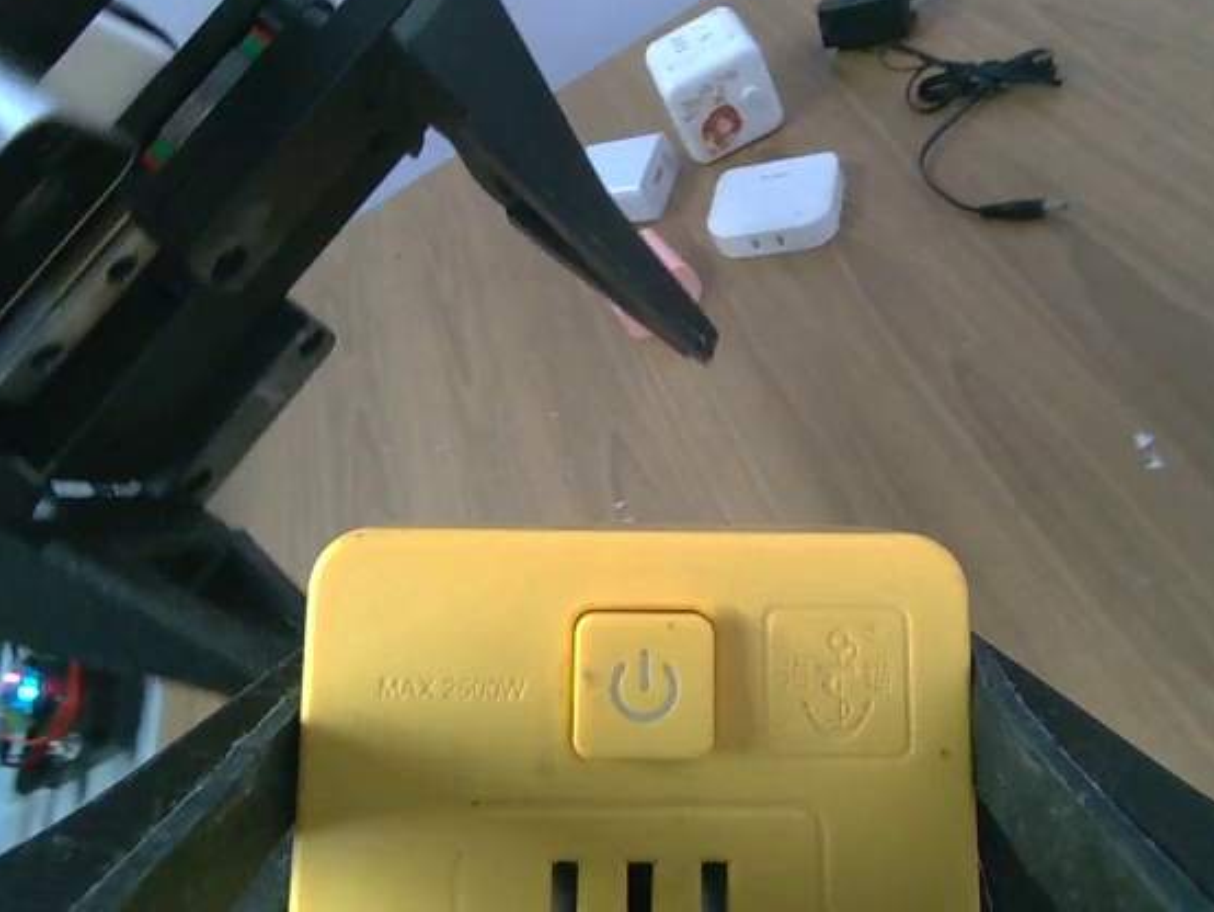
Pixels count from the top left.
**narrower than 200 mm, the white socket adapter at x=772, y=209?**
Yes.

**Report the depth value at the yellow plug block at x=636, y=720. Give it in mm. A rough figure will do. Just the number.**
72

